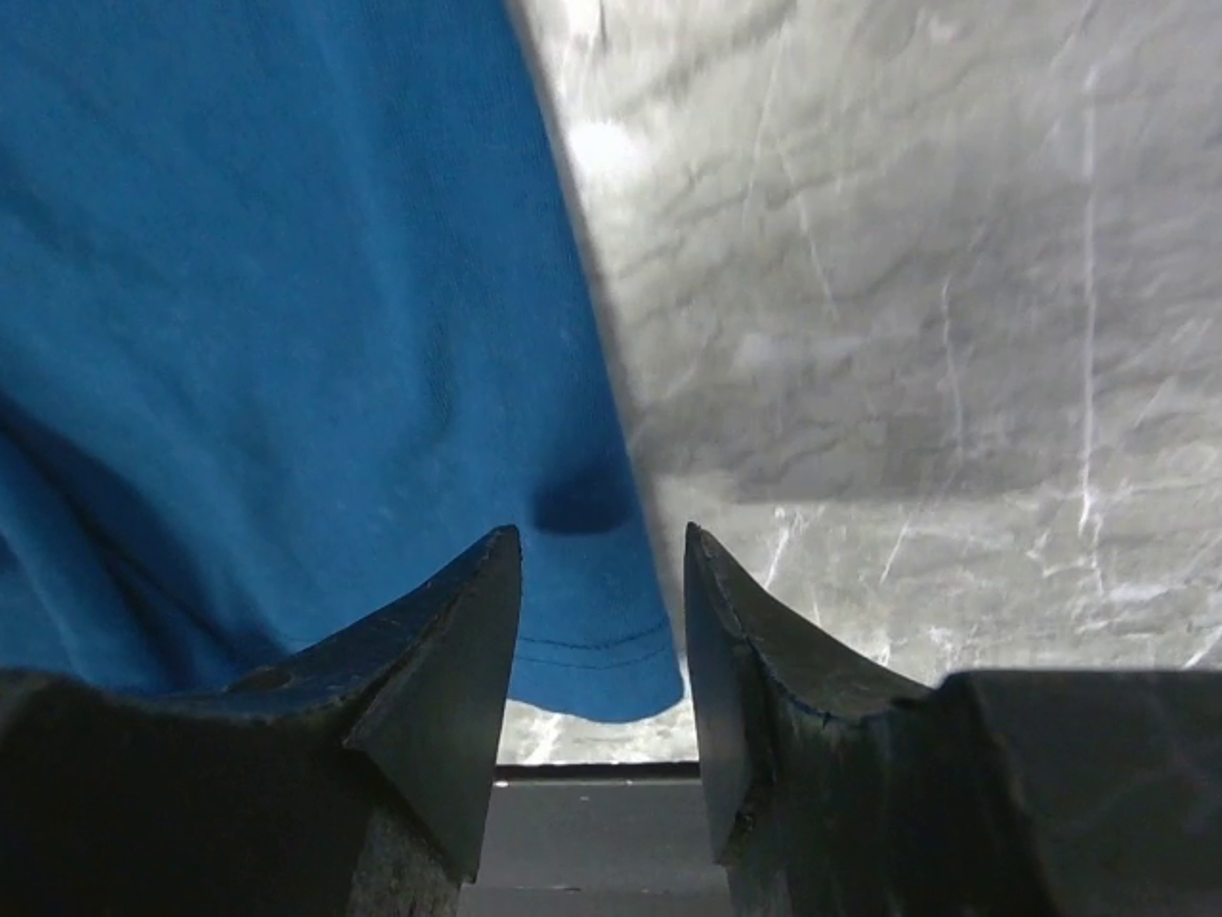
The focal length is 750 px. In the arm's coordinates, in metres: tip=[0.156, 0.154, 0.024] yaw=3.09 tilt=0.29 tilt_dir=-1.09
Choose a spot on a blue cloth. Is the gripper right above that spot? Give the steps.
Blue cloth: at (302, 354)
Where the gripper would land: (611, 502)
Gap right in the image ~ -0.063 m
Gap up in the image ~ 0.031 m
Image right, in the arm's axes = (cos(yaw), sin(yaw)) = (cos(3.09), sin(3.09)) = (-0.999, 0.052)
Image up, in the arm's axes = (-sin(yaw), cos(yaw)) = (-0.052, -0.999)
Move = gap right * image right + gap up * image up = -0.063 * (-0.999, 0.052) + 0.031 * (-0.052, -0.999) = (0.061, -0.034) m
New position = tip + move = (0.156, 0.154) + (0.061, -0.034) = (0.217, 0.120) m
Distance to move = sqrt(0.061**2 + (-0.034)**2) = 0.070 m
Lined up (within 0.02 m)? 0.070 >= 0.02, so no
